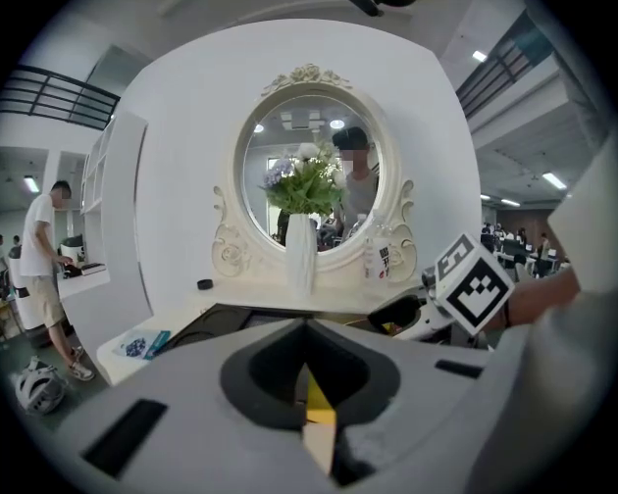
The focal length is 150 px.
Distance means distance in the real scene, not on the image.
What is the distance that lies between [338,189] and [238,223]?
30.9 centimetres

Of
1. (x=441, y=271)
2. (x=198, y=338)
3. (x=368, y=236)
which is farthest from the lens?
(x=368, y=236)

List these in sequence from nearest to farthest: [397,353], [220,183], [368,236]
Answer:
[397,353] < [368,236] < [220,183]

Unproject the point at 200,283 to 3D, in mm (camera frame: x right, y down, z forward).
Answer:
(-328, 112, 382)

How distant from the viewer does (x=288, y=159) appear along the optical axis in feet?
0.94

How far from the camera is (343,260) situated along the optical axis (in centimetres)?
41.0

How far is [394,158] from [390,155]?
1.4 cm

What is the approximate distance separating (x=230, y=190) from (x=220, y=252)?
0.20 metres

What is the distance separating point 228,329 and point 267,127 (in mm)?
610

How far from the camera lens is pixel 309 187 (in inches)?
12.41

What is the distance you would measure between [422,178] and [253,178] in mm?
541

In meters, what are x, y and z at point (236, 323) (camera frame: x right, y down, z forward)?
(-0.149, 0.161, 0.270)

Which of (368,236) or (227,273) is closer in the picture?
(368,236)

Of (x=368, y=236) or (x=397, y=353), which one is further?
(x=368, y=236)

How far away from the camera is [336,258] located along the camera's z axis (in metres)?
0.41

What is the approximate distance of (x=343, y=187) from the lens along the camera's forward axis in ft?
1.08

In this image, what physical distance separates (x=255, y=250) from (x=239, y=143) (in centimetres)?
35.7

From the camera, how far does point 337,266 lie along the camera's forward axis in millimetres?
415

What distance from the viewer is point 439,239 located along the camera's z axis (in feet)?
1.30

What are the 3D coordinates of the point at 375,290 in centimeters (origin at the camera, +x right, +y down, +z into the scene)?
(16.1, 10.7, 33.7)

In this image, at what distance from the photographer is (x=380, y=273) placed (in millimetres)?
324

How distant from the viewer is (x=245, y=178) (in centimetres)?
44.1

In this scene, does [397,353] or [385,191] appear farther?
[385,191]
